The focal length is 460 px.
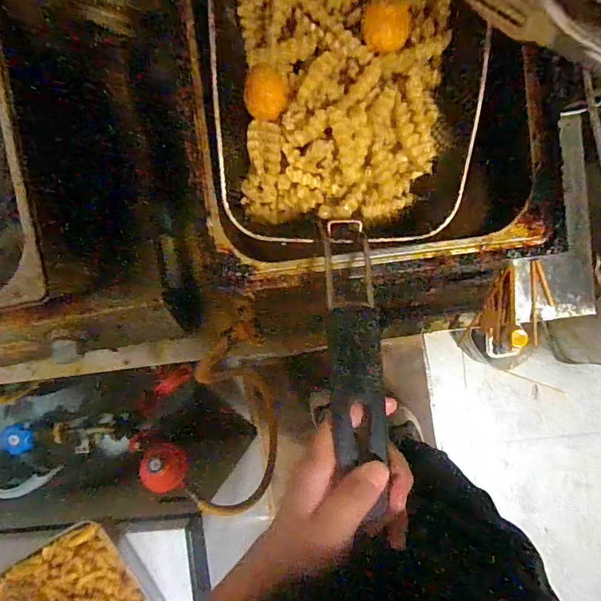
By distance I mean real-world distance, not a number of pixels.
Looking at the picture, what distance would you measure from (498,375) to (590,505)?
1.789ft

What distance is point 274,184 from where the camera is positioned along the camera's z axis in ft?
1.297

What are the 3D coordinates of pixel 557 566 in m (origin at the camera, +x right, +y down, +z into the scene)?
(0.852, 0.883, 1.408)

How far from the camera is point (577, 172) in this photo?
1.993ft

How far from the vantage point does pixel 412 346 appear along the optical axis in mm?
1390

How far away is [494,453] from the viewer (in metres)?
1.399

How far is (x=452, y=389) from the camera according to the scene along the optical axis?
1403mm

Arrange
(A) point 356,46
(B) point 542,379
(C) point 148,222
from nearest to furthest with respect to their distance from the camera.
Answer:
(A) point 356,46
(C) point 148,222
(B) point 542,379

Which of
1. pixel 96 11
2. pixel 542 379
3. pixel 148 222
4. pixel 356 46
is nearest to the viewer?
pixel 356 46

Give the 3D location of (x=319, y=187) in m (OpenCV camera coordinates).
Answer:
(0.017, -0.094, 0.397)

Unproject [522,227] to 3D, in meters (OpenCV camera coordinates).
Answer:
(0.169, -0.054, 0.351)

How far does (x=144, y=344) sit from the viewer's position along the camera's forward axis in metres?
0.676

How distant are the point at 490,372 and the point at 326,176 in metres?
1.196

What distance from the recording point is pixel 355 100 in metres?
0.389

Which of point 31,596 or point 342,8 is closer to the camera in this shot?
point 342,8

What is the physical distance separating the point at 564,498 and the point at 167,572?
129.0 centimetres

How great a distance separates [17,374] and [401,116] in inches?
25.12

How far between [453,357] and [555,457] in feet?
1.557

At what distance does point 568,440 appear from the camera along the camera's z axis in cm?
139.4

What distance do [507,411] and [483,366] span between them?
0.530 ft

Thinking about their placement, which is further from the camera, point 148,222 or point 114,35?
point 148,222

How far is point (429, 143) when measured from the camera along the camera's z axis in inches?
15.18

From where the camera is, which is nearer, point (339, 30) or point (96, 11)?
point (339, 30)
